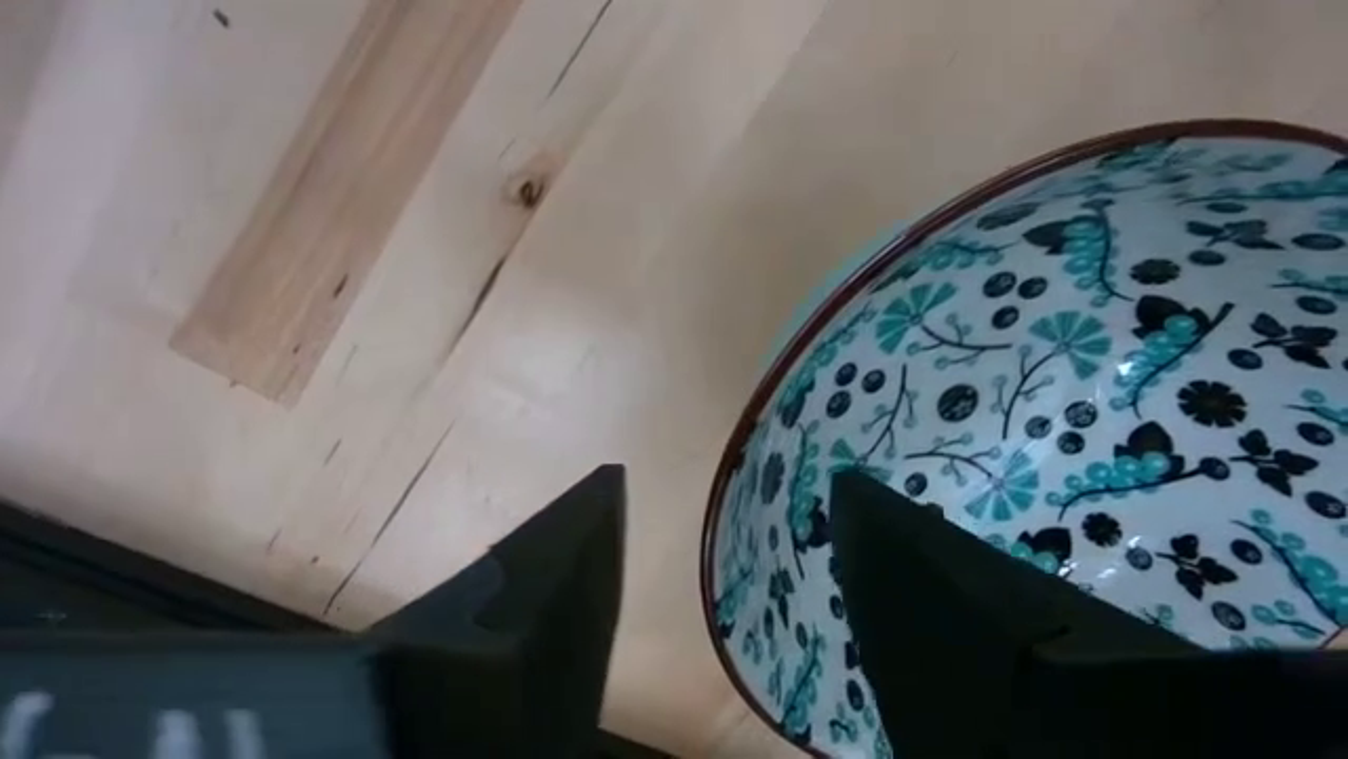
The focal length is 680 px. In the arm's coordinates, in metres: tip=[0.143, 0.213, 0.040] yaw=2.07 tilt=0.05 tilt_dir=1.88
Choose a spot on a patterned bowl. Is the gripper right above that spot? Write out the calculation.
Patterned bowl: pixel (1068, 365)
Going straight down, the gripper lands at: (711, 390)
Error right in the image: about 0.074 m
Error up in the image: about 0.010 m
Image right, in the arm's axes = (cos(yaw), sin(yaw)) = (cos(2.07), sin(2.07)) = (-0.479, 0.878)
Image up, in the arm's axes = (-sin(yaw), cos(yaw)) = (-0.878, -0.479)
Move = error right * image right + error up * image up = 0.074 * (-0.479, 0.878) + 0.010 * (-0.878, -0.479) = (-0.044, 0.060) m
Target = tip + move = (0.143, 0.213) + (-0.044, 0.060) = (0.099, 0.273) m
Distance to move = sqrt((-0.044)^2 + 0.060^2) = 0.074 m
Lined up (within 0.02 m)? 0.074 >= 0.02, so no
